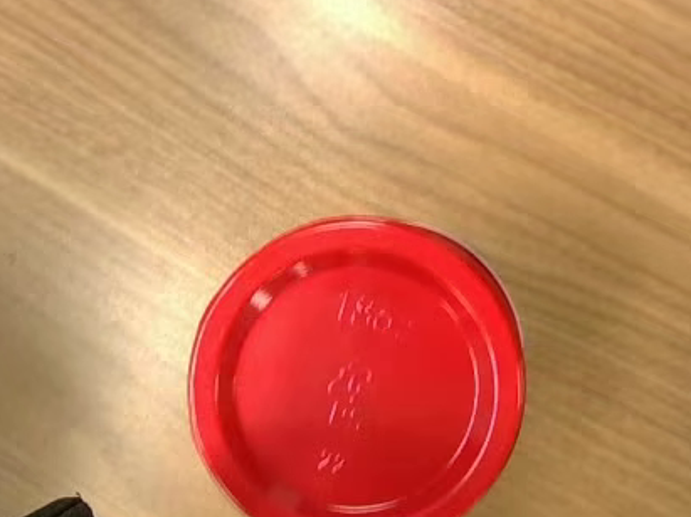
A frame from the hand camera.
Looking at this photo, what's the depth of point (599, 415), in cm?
21.9 cm
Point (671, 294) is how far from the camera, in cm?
22.1 cm
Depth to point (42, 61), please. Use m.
0.256 m
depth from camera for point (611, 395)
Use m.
0.219 m
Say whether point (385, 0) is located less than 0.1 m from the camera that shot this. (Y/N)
N
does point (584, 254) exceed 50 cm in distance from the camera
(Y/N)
N
